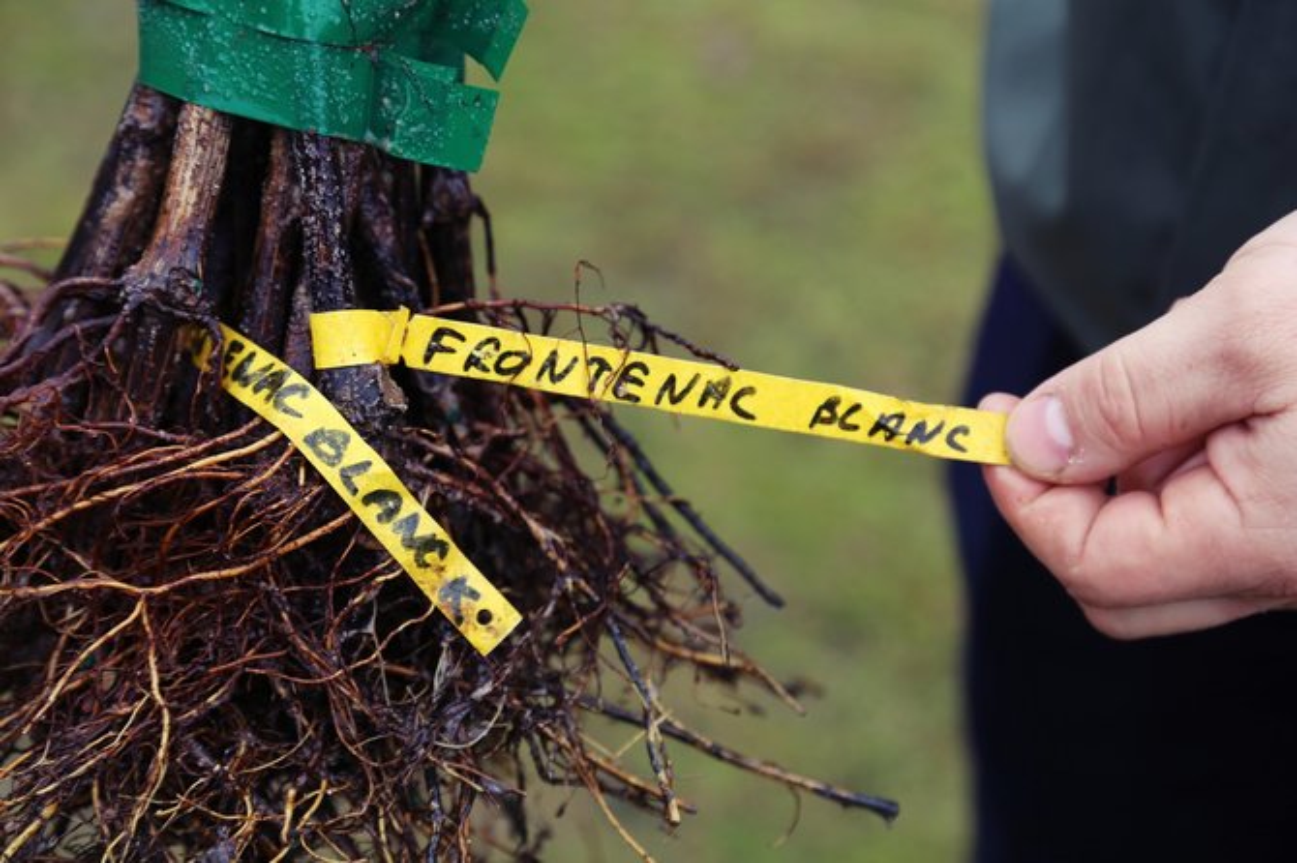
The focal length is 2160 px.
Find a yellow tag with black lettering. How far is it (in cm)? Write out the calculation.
Position in the image: (659, 386)
Opposite edges: (310, 322), (1001, 438)
Size in the image = √((1001 − 310)² + (438 − 322)²) = 701 px
Real size ≈ 14.5 cm
Distance = focal length × real size / size in the image = 2160 × 14.5 / 701 = 44.7 cm
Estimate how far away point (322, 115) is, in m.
0.417
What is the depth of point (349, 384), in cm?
42.4
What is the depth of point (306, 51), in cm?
41.3
